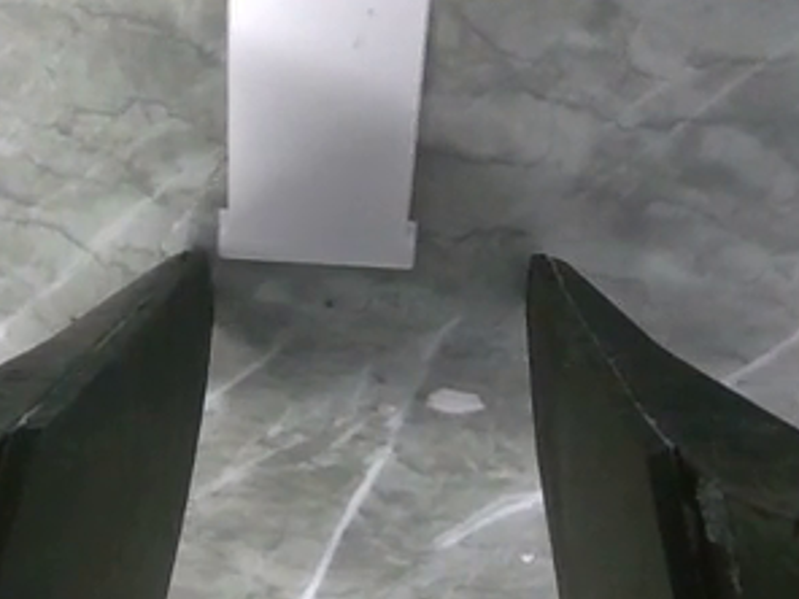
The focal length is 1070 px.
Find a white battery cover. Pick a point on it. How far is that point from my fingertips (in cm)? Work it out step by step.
Where the fingertips would meet: pixel (362, 280), depth: about 14.9 cm
White battery cover: pixel (327, 60), depth: about 13.5 cm
Forward = object depth - fingertip depth = 13.5 - 14.9 = -1.4 cm
Right of the fingertips: about -0.4 cm
Down from the fingertips: about -3.0 cm
Straight-line distance = sqrt(forward^2 + right^2 + down^2) = sqrt((-1.4)^2 + (-0.4)^2 + (-3.0)^2) = 3.3 cm
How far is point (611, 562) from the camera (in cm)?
8.5
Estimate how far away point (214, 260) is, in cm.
15.0
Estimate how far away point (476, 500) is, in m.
0.175
